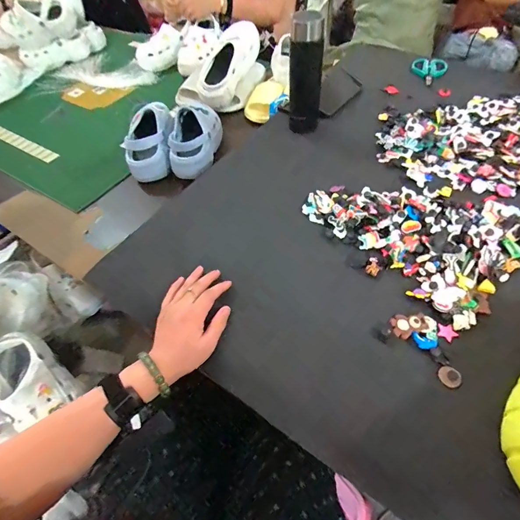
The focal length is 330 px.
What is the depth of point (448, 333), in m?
0.429
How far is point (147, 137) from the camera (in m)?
0.802
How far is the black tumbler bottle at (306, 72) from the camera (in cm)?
65.1
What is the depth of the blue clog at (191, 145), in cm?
83.4
